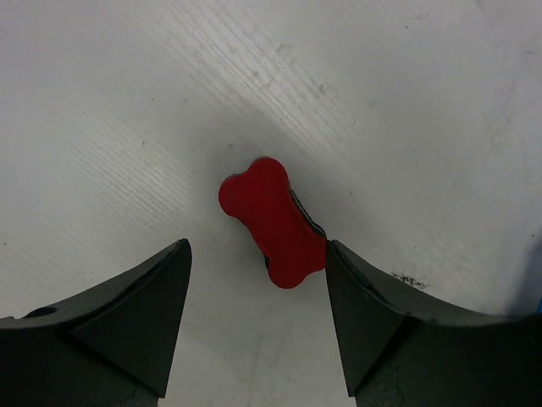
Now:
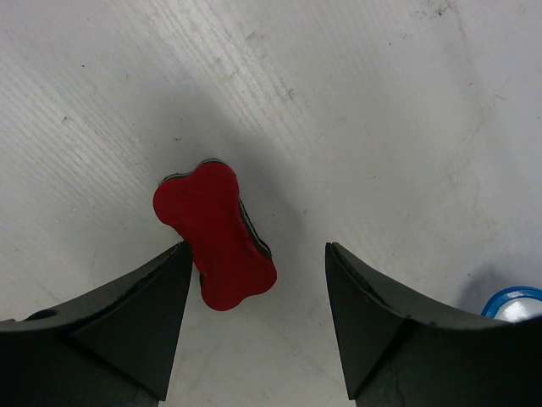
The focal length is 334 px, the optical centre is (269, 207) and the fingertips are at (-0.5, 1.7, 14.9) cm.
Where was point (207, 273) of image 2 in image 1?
[271, 255]
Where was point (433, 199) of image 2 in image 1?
[477, 164]
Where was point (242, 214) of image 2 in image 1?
[295, 201]
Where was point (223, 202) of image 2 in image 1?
[276, 190]
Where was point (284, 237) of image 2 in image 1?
[336, 217]
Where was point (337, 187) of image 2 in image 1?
[378, 166]
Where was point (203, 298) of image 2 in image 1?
[270, 278]
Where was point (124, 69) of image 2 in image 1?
[183, 95]
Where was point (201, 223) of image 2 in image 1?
[260, 211]
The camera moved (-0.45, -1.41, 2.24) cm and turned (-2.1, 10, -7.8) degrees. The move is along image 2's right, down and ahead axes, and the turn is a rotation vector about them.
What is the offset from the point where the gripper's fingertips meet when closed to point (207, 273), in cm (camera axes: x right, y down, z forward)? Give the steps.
In image 1: (271, 255)
Lens distortion: small
With the camera's turn undone = (271, 255) rotated by (2.1, -10, 7.8) degrees = (207, 239)
Shift in y = 239 - 273 = -34 px
Pixels from centre = 239 - 207 = 32 px
Depth = (focal length * move down - pixels from centre * move ahead) / shift = (334 * (-1.41) - 32 * 2.24) / (-34) = (-470.94 - 71.68) / (-34) = -542.62 / (-34) = 16.0 cm
Right of the camera = (x - centre x) * depth / focal length = (207 - 269) * 16.0 / 334 = -3.0 cm
Down from the camera = (y - centre y) * depth / focal length = (273 - 207) * 16.0 / 334 = 3.2 cm
From the fingertips = (right, down, depth) - fingertips = (-3.0, 3.2, 16.0) - (-0.5, 1.7, 14.9) = (-2.5, 1.5, 1.1) cm
Would closing now pinch that exact spot? maybe
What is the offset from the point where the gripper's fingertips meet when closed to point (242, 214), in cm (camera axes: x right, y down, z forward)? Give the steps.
In image 1: (295, 201)
Lens distortion: small
With the camera's turn undone = (295, 201) rotated by (2.1, -10, 7.8) degrees = (238, 188)
Shift in y = 188 - 214 = -26 px
Pixels from centre = 188 - 207 = -19 px
Depth = (focal length * move down - pixels from centre * move ahead) / shift = (334 * (-1.41) - (-19) * 2.24) / (-26) = (-470.94 - (-42.56)) / (-26) = -428.38 / (-26) = 16.5 cm
Right of the camera = (x - centre x) * depth / focal length = (242 - 269) * 16.5 / 334 = -1.3 cm
Down from the camera = (y - centre y) * depth / focal length = (214 - 207) * 16.5 / 334 = 0.3 cm
From the fingertips = (right, down, depth) - fingertips = (-1.3, 0.3, 16.5) - (-0.5, 1.7, 14.9) = (-0.8, -1.4, 1.6) cm
Would closing now pinch that exact spot? no
